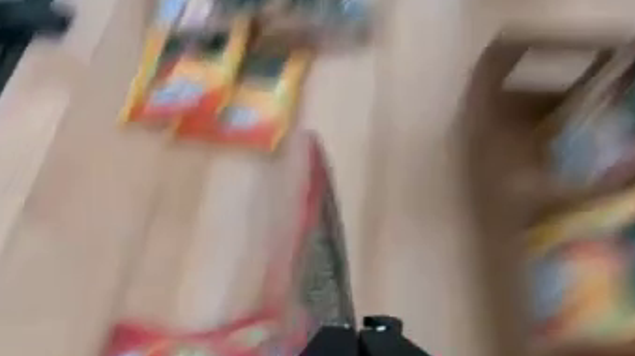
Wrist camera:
The depth of the spot at (32,62) is 38 cm.
The spot at (44,216) lies at a distance from the spot at (553,193) of about 26 cm.
The direct distance between the spot at (32,62) and the spot at (583,59) works out to 32 cm.
The spot at (553,193) is at a depth of 28 cm.
The camera sees the spot at (585,79) at a depth of 33 cm.
The spot at (562,42) has a depth from the camera of 31 cm.
The spot at (562,42) lies at a distance from the spot at (585,79) of about 3 cm.
